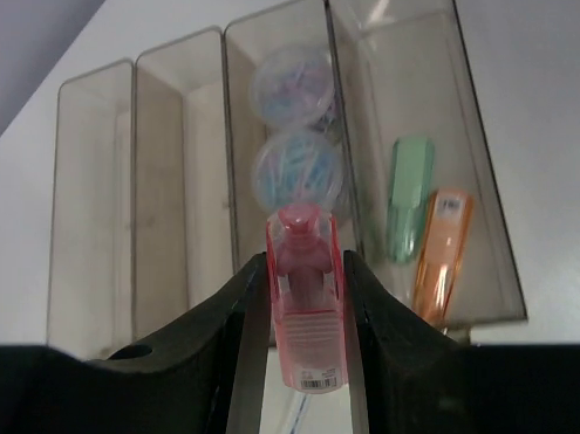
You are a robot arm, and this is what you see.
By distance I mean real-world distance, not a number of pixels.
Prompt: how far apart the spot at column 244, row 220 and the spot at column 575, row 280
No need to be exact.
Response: approx. 20 centimeters

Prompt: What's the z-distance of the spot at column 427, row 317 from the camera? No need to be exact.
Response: approx. 28 centimeters

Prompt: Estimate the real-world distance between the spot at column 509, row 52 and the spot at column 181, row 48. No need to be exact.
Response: approx. 24 centimeters

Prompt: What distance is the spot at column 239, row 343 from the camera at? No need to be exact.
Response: approx. 9 centimeters

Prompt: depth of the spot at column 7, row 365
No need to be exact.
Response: approx. 4 centimeters

